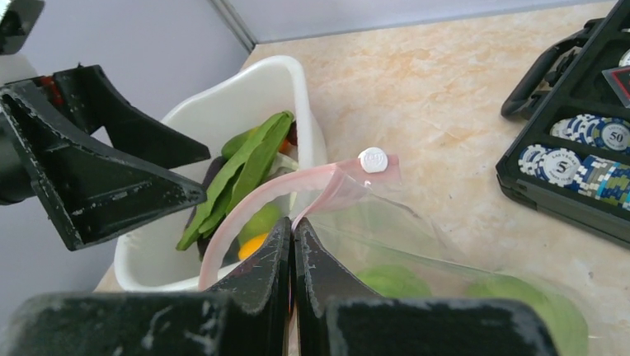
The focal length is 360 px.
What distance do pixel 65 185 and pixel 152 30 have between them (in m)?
0.672

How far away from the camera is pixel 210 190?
0.517 m

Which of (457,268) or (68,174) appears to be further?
(457,268)

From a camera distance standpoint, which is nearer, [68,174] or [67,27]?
[68,174]

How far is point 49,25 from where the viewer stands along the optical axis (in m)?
0.605

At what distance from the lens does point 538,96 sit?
0.415 m

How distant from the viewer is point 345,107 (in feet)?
2.063

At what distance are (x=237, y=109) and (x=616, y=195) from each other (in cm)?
49.9

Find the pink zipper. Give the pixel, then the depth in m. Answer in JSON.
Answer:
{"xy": [341, 174], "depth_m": 0.195}

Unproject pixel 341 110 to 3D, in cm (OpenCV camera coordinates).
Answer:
(4.6, -12.0, 62.8)

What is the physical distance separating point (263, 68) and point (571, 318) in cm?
47.7

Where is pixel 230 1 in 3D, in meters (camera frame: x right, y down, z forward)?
(-0.208, -0.434, 0.861)

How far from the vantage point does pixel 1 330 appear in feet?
2.022

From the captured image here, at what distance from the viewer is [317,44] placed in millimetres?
785

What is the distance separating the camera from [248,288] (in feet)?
0.256

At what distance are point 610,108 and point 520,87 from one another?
117 millimetres

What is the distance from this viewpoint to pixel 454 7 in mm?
635

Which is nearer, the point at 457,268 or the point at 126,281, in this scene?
the point at 457,268
